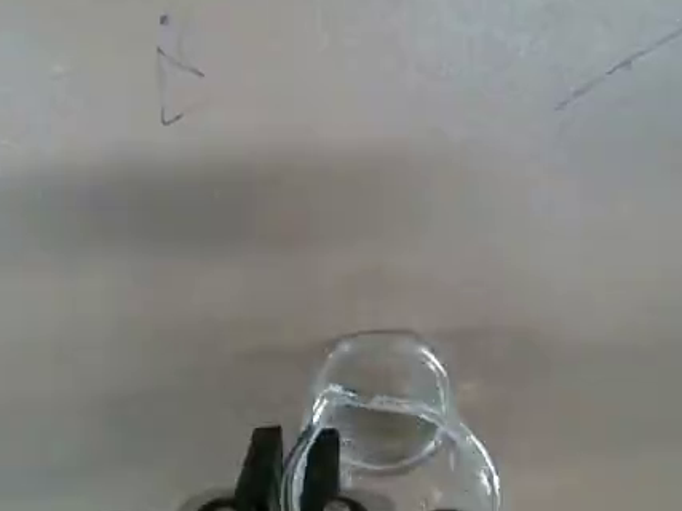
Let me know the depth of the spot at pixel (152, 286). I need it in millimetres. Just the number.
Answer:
194
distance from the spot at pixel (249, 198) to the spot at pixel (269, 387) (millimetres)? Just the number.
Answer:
61
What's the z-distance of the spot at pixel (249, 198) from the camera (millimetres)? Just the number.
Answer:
186
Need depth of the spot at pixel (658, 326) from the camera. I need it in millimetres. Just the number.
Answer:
188
